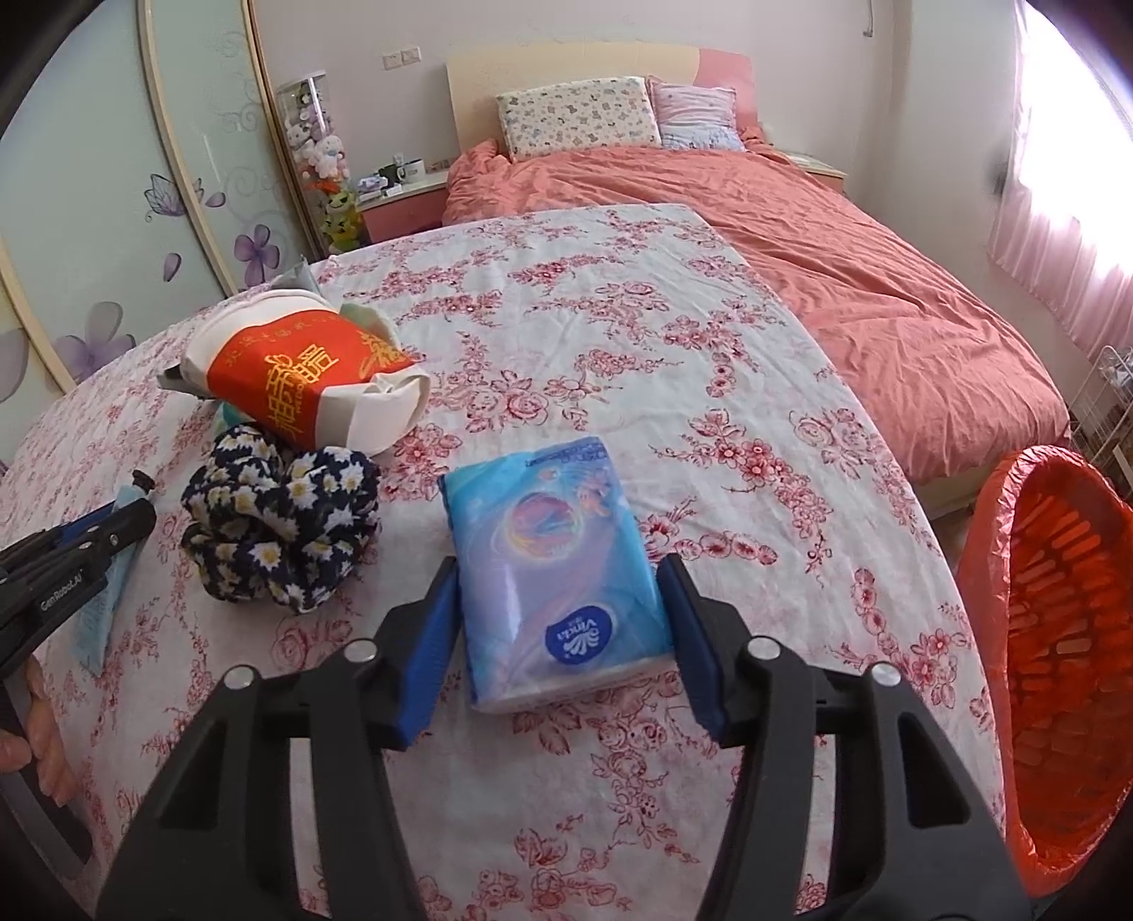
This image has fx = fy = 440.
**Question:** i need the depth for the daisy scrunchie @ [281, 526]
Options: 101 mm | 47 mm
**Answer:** 101 mm

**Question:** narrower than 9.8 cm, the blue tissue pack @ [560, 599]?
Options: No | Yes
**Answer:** Yes

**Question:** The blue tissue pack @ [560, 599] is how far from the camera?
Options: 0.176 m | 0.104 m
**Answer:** 0.104 m

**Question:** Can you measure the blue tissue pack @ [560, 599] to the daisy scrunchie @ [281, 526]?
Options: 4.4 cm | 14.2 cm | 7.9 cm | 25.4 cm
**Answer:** 7.9 cm

